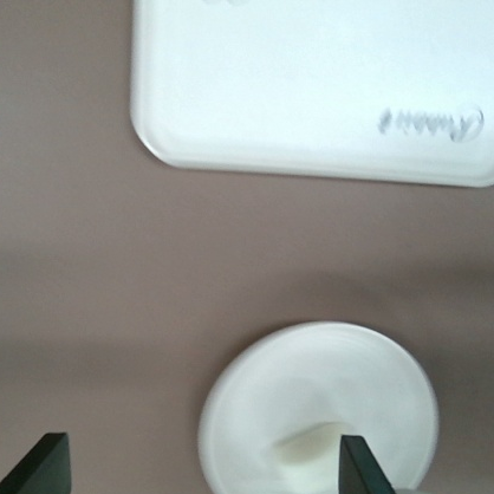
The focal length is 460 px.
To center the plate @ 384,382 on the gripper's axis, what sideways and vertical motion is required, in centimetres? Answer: 14.1 cm right, 3.9 cm down.
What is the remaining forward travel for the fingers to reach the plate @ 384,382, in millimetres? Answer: 229 mm.
